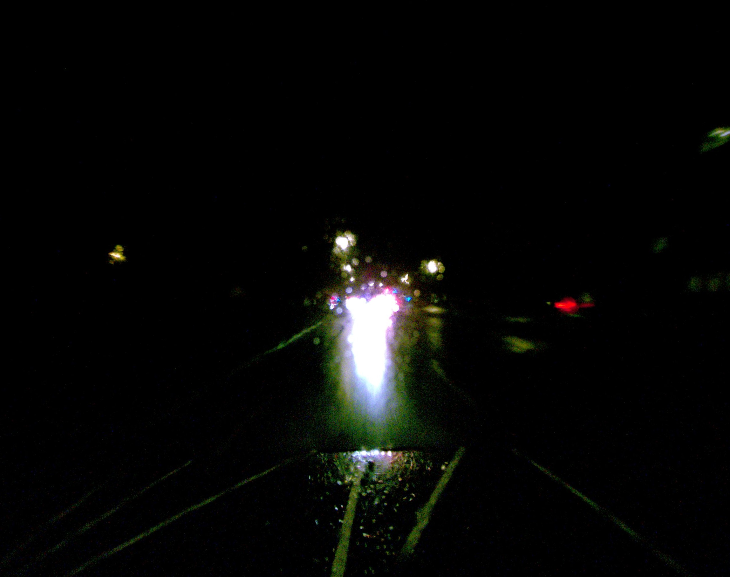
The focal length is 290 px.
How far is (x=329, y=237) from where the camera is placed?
19.6m

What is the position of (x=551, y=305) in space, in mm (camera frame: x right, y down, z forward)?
(11807, 1086, 18107)

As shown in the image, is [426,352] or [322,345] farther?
[322,345]

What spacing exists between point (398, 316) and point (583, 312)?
1404cm

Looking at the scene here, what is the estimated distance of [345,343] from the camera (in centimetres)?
1137

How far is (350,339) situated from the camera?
1253cm

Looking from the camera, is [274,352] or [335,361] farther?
[274,352]

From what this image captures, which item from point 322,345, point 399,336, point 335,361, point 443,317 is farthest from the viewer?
point 443,317

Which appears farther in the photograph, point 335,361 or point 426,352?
point 426,352

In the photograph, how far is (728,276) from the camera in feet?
73.9

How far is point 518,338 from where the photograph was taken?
10798mm

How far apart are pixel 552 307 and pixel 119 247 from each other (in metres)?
25.8

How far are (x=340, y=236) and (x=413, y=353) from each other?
12.7 meters

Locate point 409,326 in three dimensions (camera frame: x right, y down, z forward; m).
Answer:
(2.81, 2.31, 17.79)

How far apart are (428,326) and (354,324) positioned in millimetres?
5346

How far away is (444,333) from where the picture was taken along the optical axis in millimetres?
13361

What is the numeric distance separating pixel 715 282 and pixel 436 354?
29.8m

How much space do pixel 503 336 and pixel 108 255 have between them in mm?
20967

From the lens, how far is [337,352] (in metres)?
9.41

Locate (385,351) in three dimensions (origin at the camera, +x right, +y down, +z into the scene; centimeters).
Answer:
(69, 203, 933)

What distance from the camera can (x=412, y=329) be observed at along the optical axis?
15671 millimetres

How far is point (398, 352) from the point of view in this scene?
9183mm

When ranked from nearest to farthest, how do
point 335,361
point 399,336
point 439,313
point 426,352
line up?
point 335,361, point 426,352, point 399,336, point 439,313
